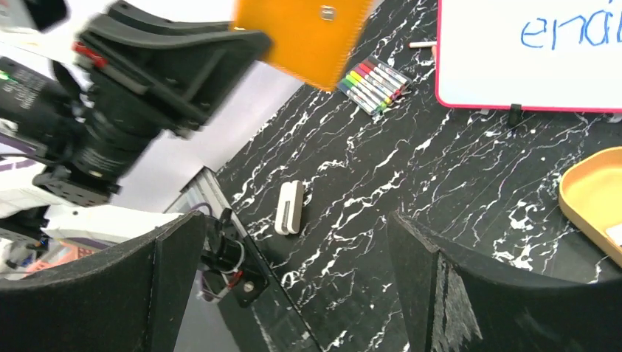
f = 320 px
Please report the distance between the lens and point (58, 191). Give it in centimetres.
32.4
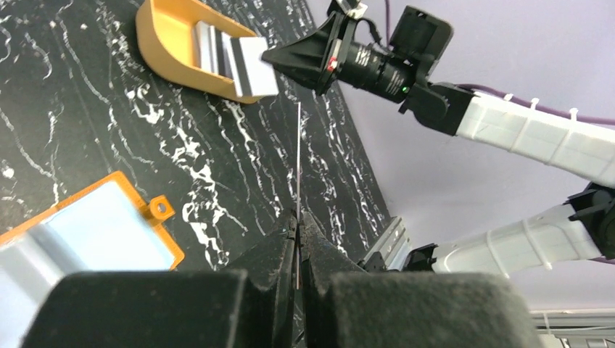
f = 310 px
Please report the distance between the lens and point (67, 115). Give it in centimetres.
26.6
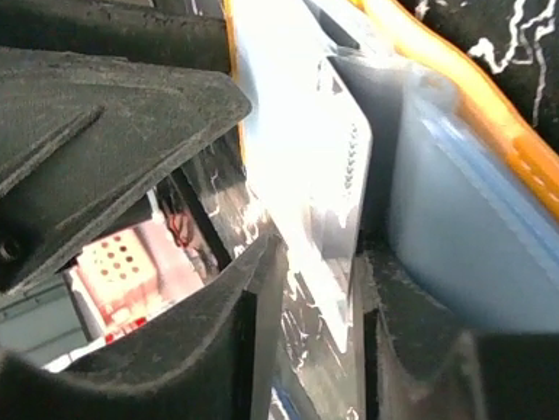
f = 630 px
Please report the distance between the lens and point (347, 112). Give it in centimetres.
11.4
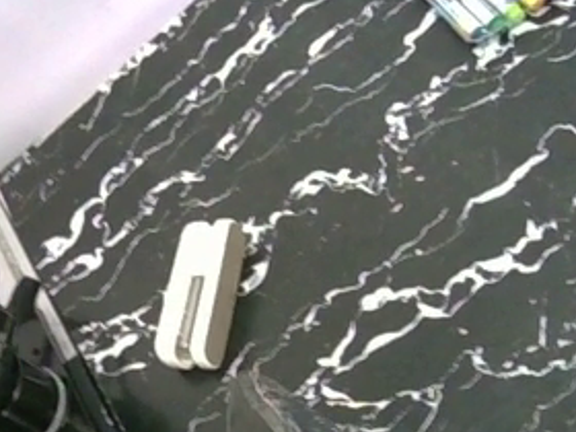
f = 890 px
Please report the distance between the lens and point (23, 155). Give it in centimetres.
81.2
